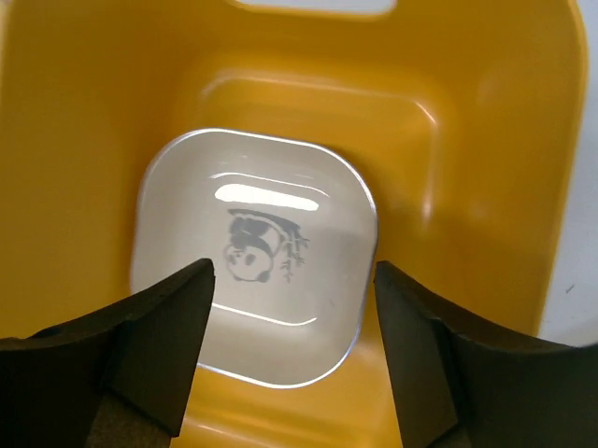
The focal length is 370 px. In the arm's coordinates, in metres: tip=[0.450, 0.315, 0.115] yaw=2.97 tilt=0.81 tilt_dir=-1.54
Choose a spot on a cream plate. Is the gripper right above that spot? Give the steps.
Cream plate: pixel (257, 182)
Going straight down, the gripper lands at: (324, 242)
Gap right in the image: about -0.045 m
Gap up in the image: about 0.036 m
Image right, in the arm's axes = (cos(yaw), sin(yaw)) = (cos(2.97), sin(2.97)) = (-0.985, 0.171)
Image up, in the arm's axes = (-sin(yaw), cos(yaw)) = (-0.171, -0.985)
Move = gap right * image right + gap up * image up = -0.045 * (-0.985, 0.171) + 0.036 * (-0.171, -0.985) = (0.038, -0.043) m
New position = tip + move = (0.450, 0.315) + (0.038, -0.043) = (0.488, 0.272) m
Distance to move = sqrt(0.038^2 + (-0.043)^2) = 0.057 m
Lined up (within 0.02 m)? 0.057 >= 0.02, so no
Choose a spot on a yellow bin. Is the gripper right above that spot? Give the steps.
Yellow bin: pixel (476, 178)
Going straight down, the gripper lands at: (324, 242)
Gap right in the image: about 0.080 m
Gap up in the image: about 0.037 m
Image right, in the arm's axes = (cos(yaw), sin(yaw)) = (cos(2.97), sin(2.97)) = (-0.985, 0.171)
Image up, in the arm's axes = (-sin(yaw), cos(yaw)) = (-0.171, -0.985)
Move = gap right * image right + gap up * image up = 0.080 * (-0.985, 0.171) + 0.037 * (-0.171, -0.985) = (-0.085, -0.023) m
New position = tip + move = (0.450, 0.315) + (-0.085, -0.023) = (0.365, 0.292) m
Distance to move = sqrt((-0.085)^2 + (-0.023)^2) = 0.088 m
Lined up (within 0.02 m)? 0.088 >= 0.02, so no
